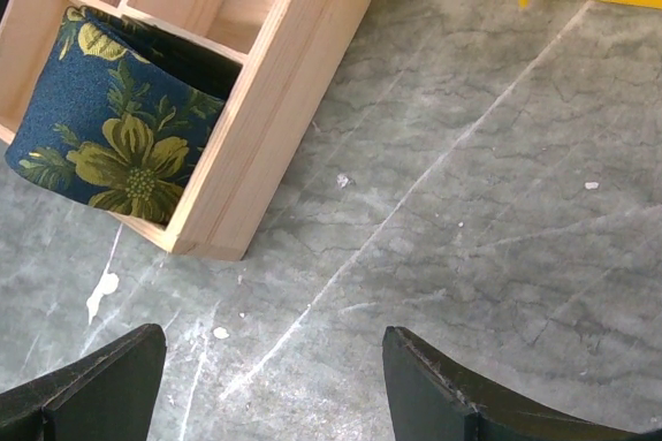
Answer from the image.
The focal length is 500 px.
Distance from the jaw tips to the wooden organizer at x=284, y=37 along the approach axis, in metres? 0.11
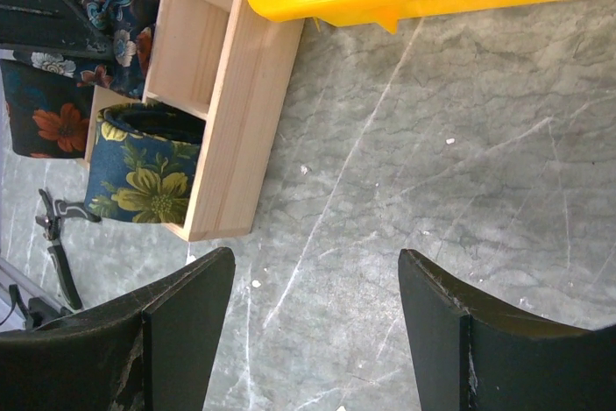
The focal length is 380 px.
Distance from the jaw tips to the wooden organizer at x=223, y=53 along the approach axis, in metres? 0.13
